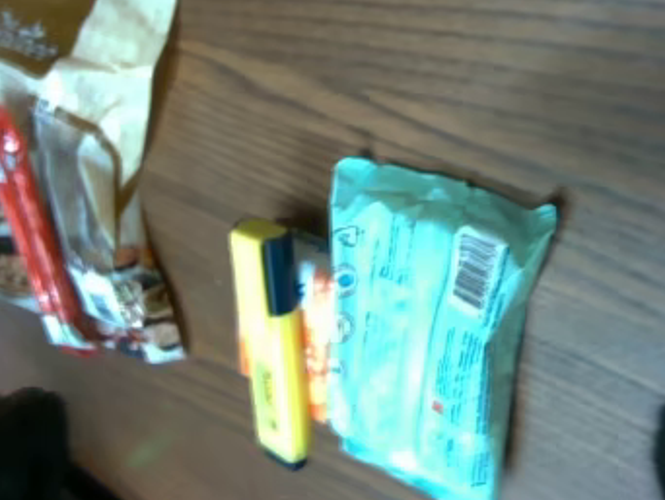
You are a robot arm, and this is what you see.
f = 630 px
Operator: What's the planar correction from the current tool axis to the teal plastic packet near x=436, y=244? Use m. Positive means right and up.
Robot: [0.024, -0.032]
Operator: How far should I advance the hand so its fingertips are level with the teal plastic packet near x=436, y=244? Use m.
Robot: 0.114
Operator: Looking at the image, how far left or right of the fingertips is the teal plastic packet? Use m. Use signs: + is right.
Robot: 0.024
